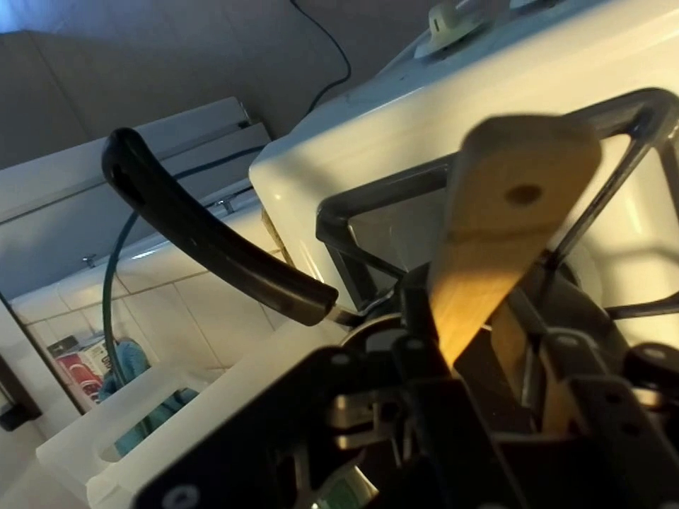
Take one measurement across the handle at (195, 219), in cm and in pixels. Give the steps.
True size ~ 15.2 cm
Endpoints: (105, 148), (321, 319)
Size in the image = sqrt((321 - 105)**2 + (319 - 148)**2) = 275 px
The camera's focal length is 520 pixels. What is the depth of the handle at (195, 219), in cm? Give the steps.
Depth = focal length * true size / size in the image = 520 * 15.2 / 275 = 28.7 cm
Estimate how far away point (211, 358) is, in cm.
58.5
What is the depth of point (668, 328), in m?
0.34
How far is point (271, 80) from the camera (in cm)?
154.8
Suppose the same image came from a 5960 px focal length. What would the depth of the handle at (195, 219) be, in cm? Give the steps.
Depth = focal length * true size / size in the image = 5960 * 15.2 / 275 = 329.4 cm
